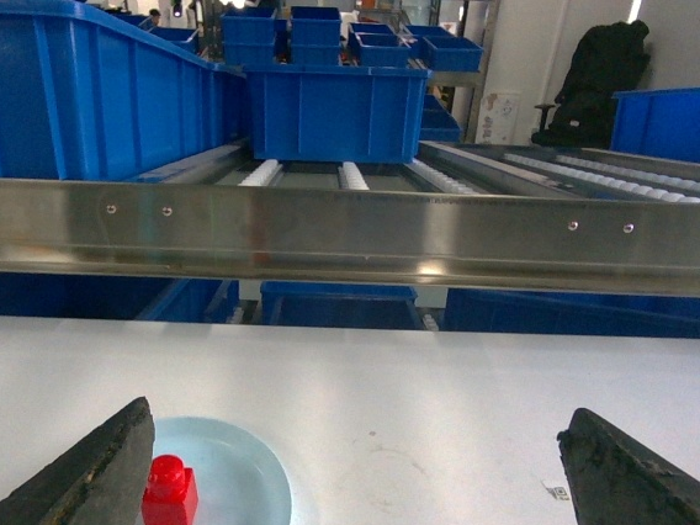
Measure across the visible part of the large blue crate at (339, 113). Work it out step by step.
Actual span ≈ 32.4 cm
Opposite edges: (252, 112), (421, 115)
Span in pixels = √((421 - 252)² + (115 - 112)²) = 169 px
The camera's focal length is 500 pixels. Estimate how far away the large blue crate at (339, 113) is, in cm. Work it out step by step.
Distance from the camera = focal length · actual span / span in pixels = 500 · 32.4 / 169 = 95.9 cm
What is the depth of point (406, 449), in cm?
43.9
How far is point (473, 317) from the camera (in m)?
0.858
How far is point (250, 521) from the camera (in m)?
0.366
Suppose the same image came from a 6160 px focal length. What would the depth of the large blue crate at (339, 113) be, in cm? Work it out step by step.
Distance from the camera = focal length · actual span / span in pixels = 6160 · 32.4 / 169 = 1181.0 cm
